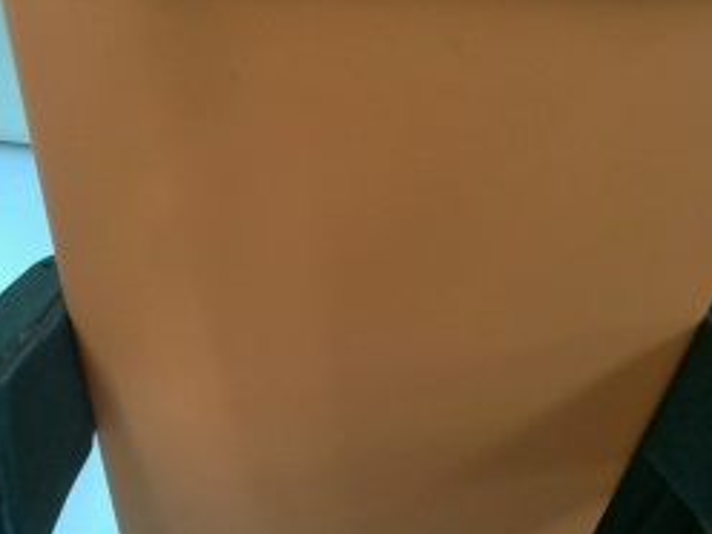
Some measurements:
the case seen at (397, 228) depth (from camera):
6.0 cm.
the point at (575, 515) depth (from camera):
9.0 cm.
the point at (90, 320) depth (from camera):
6.7 cm.
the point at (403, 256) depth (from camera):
6.2 cm.
